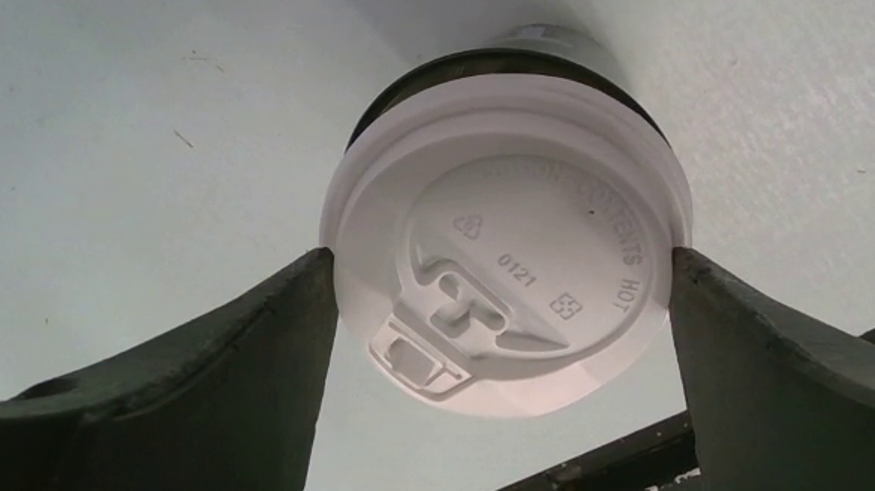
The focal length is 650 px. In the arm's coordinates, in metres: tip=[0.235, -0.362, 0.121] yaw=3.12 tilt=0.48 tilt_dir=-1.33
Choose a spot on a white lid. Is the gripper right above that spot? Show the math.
White lid: at (510, 216)
Where the gripper would land: (504, 261)
Offset right in the picture ≈ 0.002 m
Offset up in the picture ≈ 0.013 m
Picture right, in the arm's axes = (cos(yaw), sin(yaw)) = (cos(3.12), sin(3.12)) = (-1.000, 0.022)
Picture up, in the arm's axes = (-sin(yaw), cos(yaw)) = (-0.022, -1.000)
Move = offset right × picture right + offset up × picture up = 0.002 × (-1.000, 0.022) + 0.013 × (-0.022, -1.000) = (-0.002, -0.013) m
Goal = tip + move = (0.235, -0.362) + (-0.002, -0.013) = (0.233, -0.375) m
Length of the move = √((-0.002)² + (-0.013)²) = 0.013 m
Lined up (within 0.02 m)? 0.013 < 0.02, so yes
